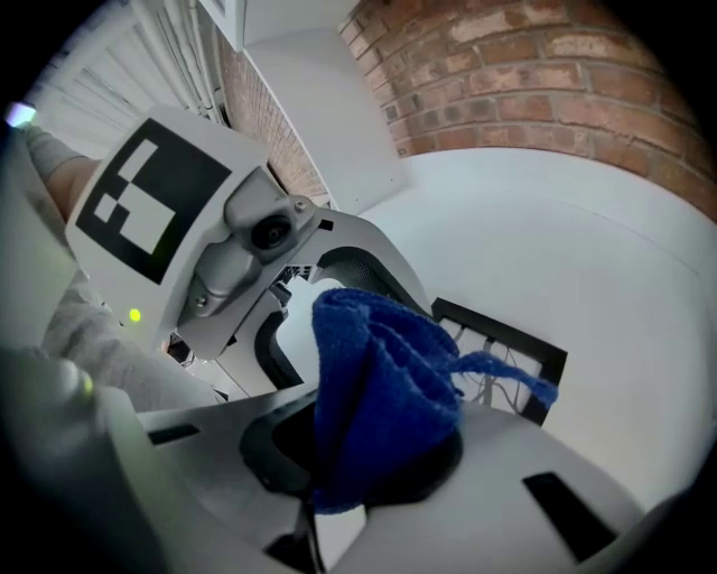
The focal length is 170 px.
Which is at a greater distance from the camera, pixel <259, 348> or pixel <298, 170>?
pixel <298, 170>
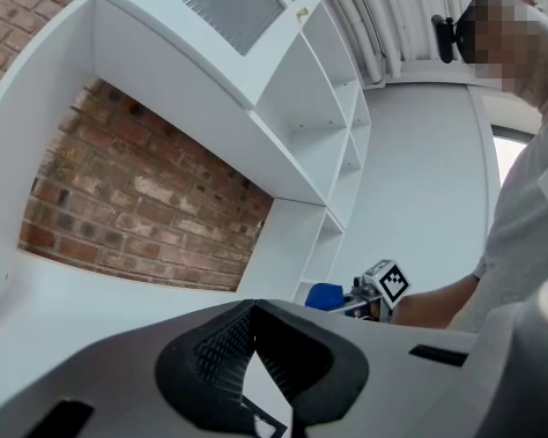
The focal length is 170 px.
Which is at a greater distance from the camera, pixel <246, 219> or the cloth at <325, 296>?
pixel <246, 219>
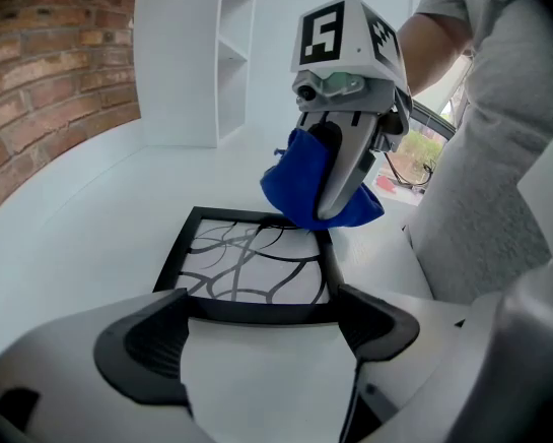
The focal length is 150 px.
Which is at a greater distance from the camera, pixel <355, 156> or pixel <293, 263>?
pixel <293, 263>
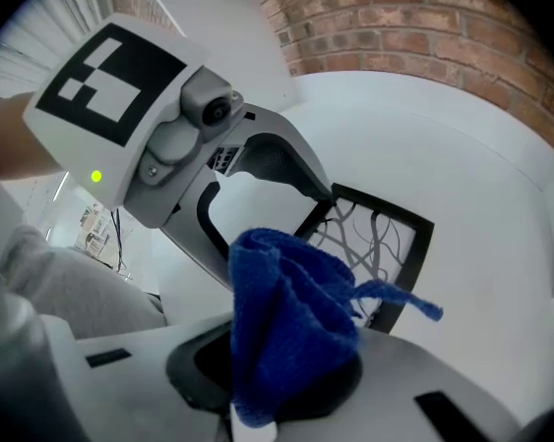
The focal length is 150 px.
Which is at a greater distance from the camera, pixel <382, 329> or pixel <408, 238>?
pixel <408, 238>
